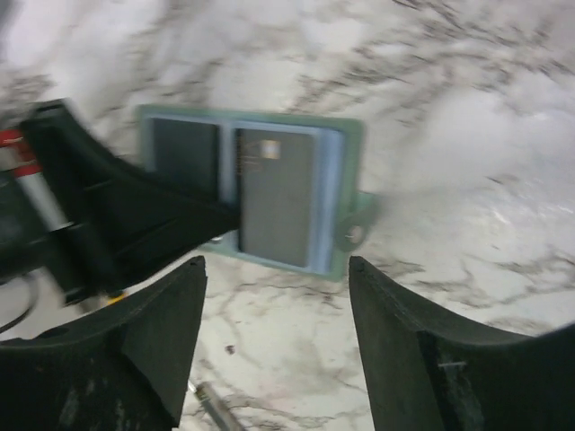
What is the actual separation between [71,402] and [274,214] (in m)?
0.17

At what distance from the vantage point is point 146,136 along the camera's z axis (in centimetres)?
25.9

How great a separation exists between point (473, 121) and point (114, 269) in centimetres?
20.9

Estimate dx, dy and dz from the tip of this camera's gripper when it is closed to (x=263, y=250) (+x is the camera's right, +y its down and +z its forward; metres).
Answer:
(-0.012, 0.002, 0.091)

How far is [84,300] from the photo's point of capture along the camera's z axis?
185mm

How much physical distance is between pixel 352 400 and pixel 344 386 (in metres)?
0.01

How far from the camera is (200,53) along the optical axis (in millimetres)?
225

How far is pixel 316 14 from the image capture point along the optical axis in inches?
7.66

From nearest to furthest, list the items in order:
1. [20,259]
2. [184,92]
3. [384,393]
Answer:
[384,393], [20,259], [184,92]

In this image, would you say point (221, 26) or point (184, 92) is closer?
point (221, 26)

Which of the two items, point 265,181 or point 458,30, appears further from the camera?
point 265,181

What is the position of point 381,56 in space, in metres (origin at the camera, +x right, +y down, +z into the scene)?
(0.049, -0.088, 0.189)

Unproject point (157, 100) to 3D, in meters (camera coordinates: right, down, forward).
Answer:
(-0.094, -0.083, 0.247)

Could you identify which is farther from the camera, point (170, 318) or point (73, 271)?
point (73, 271)

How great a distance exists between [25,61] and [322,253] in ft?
0.93

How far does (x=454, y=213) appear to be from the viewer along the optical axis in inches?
7.86

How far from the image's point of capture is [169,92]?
0.24 metres

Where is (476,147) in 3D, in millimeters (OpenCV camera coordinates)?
(99, -37, 186)

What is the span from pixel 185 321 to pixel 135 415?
3.9 centimetres

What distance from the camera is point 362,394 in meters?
0.26

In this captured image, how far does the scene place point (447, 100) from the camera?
0.18 metres

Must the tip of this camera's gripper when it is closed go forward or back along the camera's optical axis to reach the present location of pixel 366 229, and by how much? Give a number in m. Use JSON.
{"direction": "forward", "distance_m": 0.072}

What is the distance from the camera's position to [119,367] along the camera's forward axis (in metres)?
0.07

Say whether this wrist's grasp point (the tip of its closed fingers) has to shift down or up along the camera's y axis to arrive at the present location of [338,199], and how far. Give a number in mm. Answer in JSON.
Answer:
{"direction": "up", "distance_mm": 31}

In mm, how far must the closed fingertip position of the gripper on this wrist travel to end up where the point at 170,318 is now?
55

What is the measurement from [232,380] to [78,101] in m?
0.26

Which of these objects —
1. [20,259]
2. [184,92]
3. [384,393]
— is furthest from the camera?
[184,92]
